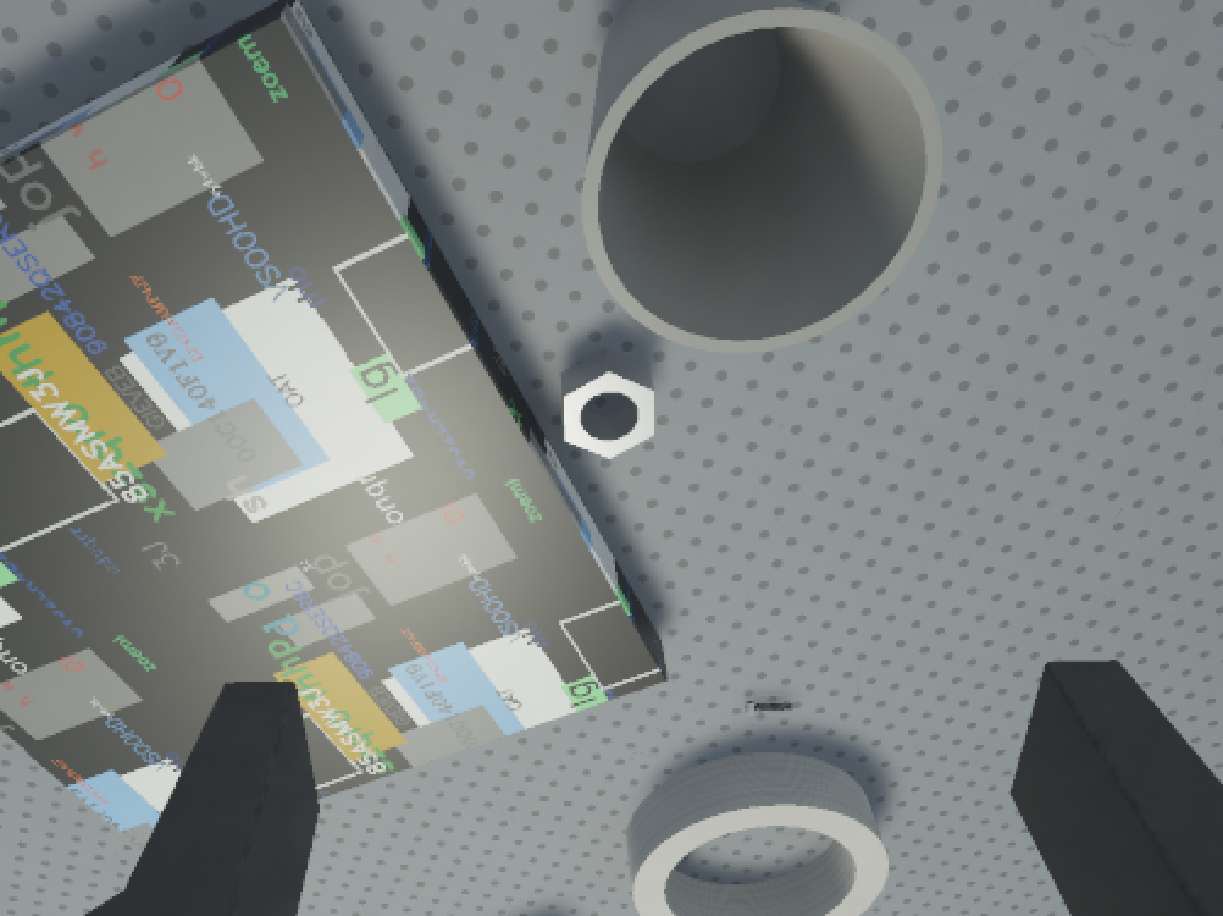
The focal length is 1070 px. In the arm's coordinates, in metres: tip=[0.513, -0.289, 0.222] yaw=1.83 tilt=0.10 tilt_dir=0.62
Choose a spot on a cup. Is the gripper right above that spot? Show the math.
Cup: pixel (753, 164)
Where the gripper would land: (550, 88)
Gap right in the image ≈ 0.049 m
Gap up in the image ≈ -0.016 m
Image right, in the arm's axes = (cos(yaw), sin(yaw)) = (cos(1.83), sin(1.83)) = (-0.256, 0.967)
Image up, in the arm's axes = (-sin(yaw), cos(yaw)) = (-0.967, -0.256)
Move = gap right × image right + gap up × image up = 0.049 × (-0.256, 0.967) + (-0.016) × (-0.967, -0.256) = (0.003, 0.051) m
Target = tip + move = (0.513, -0.289) + (0.003, 0.051) = (0.516, -0.238) m
Distance to move = √(0.003² + 0.051²) = 0.051 m
Lined up (within 0.02 m)? 0.051 ≥ 0.02, so no
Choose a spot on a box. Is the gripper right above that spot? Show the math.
Box: pixel (184, 443)
Where the gripper would land: (550, 88)
Gap right in the image ≈ -0.105 m
Gap up in the image ≈ -0.086 m
Image right, in the arm's axes = (cos(yaw), sin(yaw)) = (cos(1.83), sin(1.83)) = (-0.256, 0.967)
Image up, in the arm's axes = (-sin(yaw), cos(yaw)) = (-0.967, -0.256)
Move = gap right × image right + gap up × image up = -0.105 × (-0.256, 0.967) + (-0.086) × (-0.967, -0.256) = (0.110, -0.080) m
Target = tip + move = (0.513, -0.289) + (0.110, -0.080) = (0.623, -0.369) m
Distance to move = √(0.110² + (-0.080)²) = 0.136 m
Lined up (within 0.02 m)? 0.136 ≥ 0.02, so no
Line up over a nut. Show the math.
Nut: pixel (616, 423)
Where the gripper would land: (550, 88)
Gap right in the image ≈ 0.017 m
Gap up in the image ≈ -0.097 m
Image right, in the arm's axes = (cos(yaw), sin(yaw)) = (cos(1.83), sin(1.83)) = (-0.256, 0.967)
Image up, in the arm's axes = (-sin(yaw), cos(yaw)) = (-0.967, -0.256)
Move = gap right × image right + gap up × image up = 0.017 × (-0.256, 0.967) + (-0.097) × (-0.967, -0.256) = (0.089, 0.041) m
Target = tip + move = (0.513, -0.289) + (0.089, 0.041) = (0.602, -0.248) m
Distance to move = √(0.089² + 0.041²) = 0.098 m
Lined up before moving (within 0.02 m)? 0.098 ≥ 0.02, so no
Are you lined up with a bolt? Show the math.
Bolt: pixel (765, 707)
Where the gripper would land: (550, 88)
Gap right in the image ≈ 0.075 m
Gap up in the image ≈ -0.228 m
Image right, in the arm's axes = (cos(yaw), sin(yaw)) = (cos(1.83), sin(1.83)) = (-0.256, 0.967)
Image up, in the arm's axes = (-sin(yaw), cos(yaw)) = (-0.967, -0.256)
Move = gap right × image right + gap up × image up = 0.075 × (-0.256, 0.967) + (-0.228) × (-0.967, -0.256) = (0.201, 0.131) m
Target = tip + move = (0.513, -0.289) + (0.201, 0.131) = (0.714, -0.158) m
Distance to move = √(0.201² + 0.131²) = 0.240 m
Lined up (within 0.02 m)? 0.240 ≥ 0.02, so no
